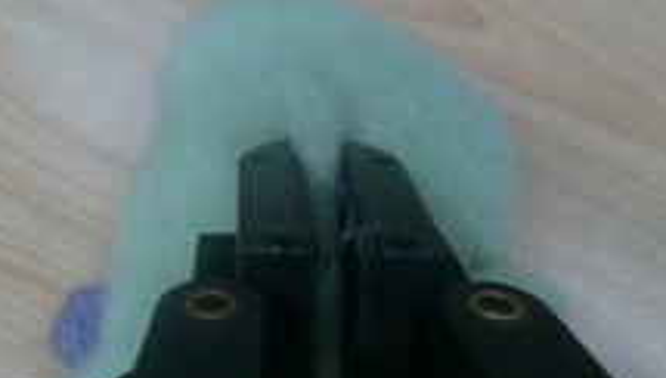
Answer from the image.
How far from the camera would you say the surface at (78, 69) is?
That's 149 mm.
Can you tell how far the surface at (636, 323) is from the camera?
Approximately 140 mm.
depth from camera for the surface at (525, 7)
It's 167 mm away.
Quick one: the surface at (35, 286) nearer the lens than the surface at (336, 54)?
Yep
